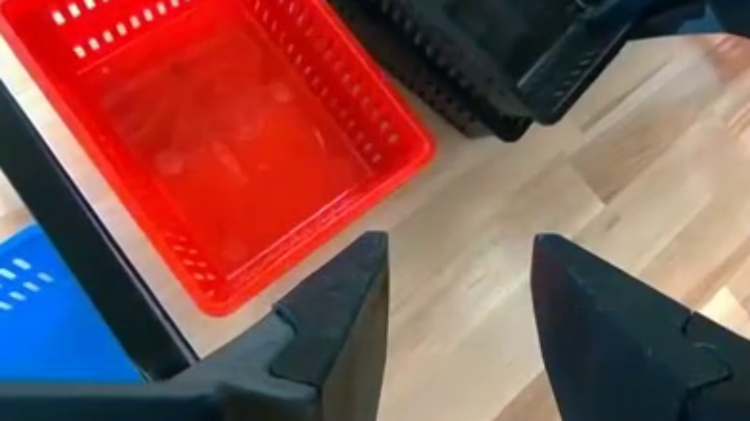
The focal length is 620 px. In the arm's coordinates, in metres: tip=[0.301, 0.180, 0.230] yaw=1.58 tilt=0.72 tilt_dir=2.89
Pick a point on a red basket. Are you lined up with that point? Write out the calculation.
Red basket: pixel (212, 122)
Spot straight below the gripper: (337, 340)
Gap right in the picture ≈ -0.072 m
Gap up in the picture ≈ 0.100 m
Picture right, in the arm's axes = (cos(yaw), sin(yaw)) = (cos(1.58), sin(1.58)) = (-0.009, 1.000)
Picture up, in the arm's axes = (-sin(yaw), cos(yaw)) = (-1.000, -0.009)
Move = gap right × picture right + gap up × picture up = -0.072 × (-0.009, 1.000) + 0.100 × (-1.000, -0.009) = (-0.099, -0.073) m
Goal = tip + move = (0.301, 0.180) + (-0.099, -0.073) = (0.202, 0.107) m
Distance to move = √((-0.099)² + (-0.073)²) = 0.123 m
Lined up (within 0.02 m)? 0.123 ≥ 0.02, so no
